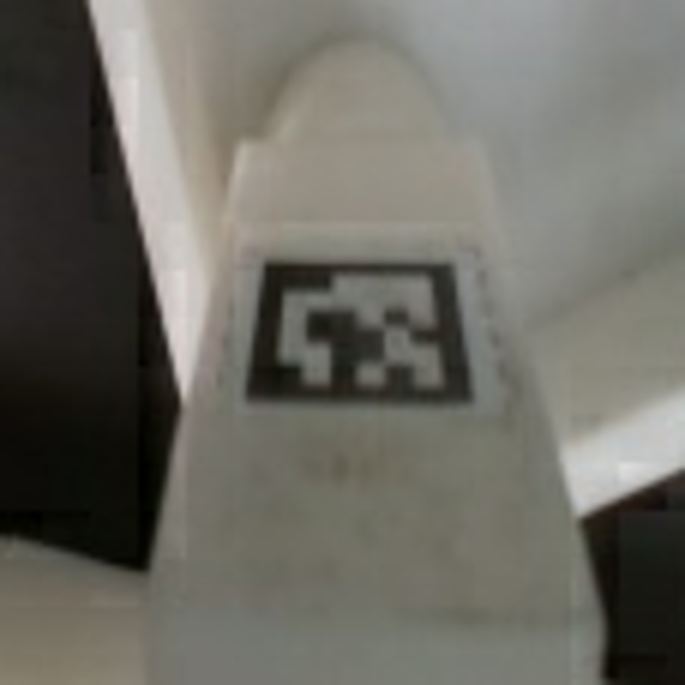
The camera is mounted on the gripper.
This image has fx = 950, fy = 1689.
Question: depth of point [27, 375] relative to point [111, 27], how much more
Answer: Point [27, 375] is farther by 3.6 cm.

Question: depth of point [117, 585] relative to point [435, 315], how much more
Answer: Point [117, 585] is farther by 7.0 cm.

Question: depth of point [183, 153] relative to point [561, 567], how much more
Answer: Point [183, 153] is farther by 6.3 cm.

